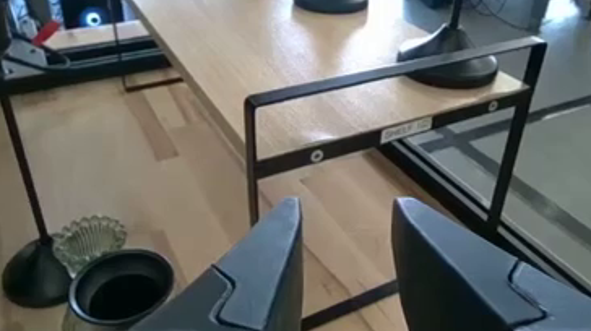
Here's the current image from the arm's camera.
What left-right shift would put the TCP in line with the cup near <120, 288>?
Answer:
Left 7.4 cm.
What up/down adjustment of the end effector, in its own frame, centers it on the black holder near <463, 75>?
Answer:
Down 2.6 cm.
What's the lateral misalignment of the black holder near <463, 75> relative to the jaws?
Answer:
Right 8.8 cm.
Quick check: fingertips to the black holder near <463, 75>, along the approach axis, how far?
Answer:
23.2 cm.
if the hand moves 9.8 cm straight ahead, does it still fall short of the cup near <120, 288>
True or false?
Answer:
False.
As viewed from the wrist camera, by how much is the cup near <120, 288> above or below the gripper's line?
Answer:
Down 5.5 cm.
